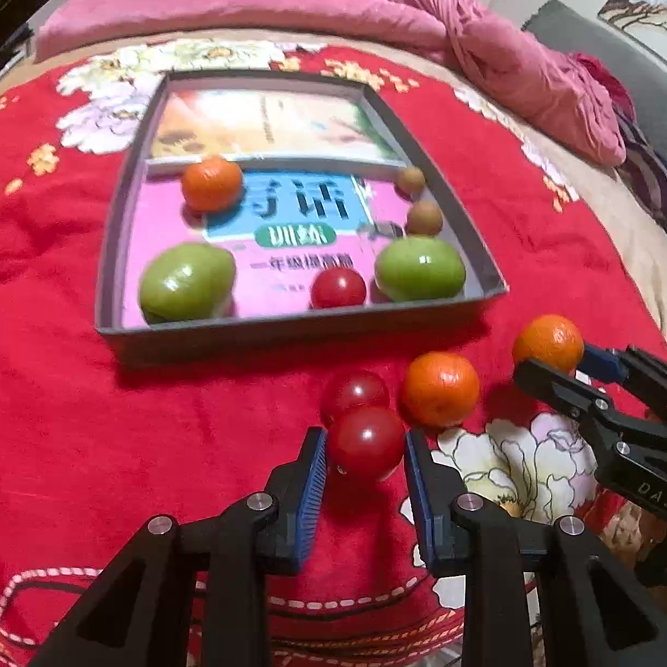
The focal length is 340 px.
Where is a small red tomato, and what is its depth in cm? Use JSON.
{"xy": [368, 439], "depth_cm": 10.8}
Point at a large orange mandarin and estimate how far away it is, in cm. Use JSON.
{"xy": [440, 385], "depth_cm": 16.3}
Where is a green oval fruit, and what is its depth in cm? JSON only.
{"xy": [416, 267], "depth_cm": 17.4}
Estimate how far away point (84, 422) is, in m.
0.11
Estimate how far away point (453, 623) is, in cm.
14.5
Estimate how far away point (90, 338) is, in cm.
12.6
